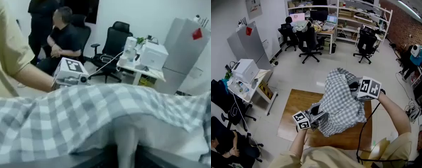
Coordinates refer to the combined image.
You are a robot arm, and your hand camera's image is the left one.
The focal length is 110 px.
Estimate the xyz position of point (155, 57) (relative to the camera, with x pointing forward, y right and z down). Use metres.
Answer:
(1.105, 0.552, -0.310)

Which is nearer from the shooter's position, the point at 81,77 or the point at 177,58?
the point at 81,77

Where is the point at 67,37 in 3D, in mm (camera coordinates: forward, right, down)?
(1074, -398, -479)

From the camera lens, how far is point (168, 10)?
4.291ft

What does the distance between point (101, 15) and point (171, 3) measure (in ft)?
3.76

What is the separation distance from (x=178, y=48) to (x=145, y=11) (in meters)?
0.82

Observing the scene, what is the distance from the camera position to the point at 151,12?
1422mm

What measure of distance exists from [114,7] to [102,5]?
8.19 inches

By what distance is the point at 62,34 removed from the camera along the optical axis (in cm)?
108.0

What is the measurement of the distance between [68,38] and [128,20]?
3.546 feet

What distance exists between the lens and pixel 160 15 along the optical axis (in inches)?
54.99

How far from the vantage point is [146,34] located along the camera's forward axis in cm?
162.3

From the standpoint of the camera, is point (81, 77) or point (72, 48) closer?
point (81, 77)

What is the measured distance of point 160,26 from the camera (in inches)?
58.20

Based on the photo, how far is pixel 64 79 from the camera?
29.6cm

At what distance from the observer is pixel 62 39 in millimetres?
1094
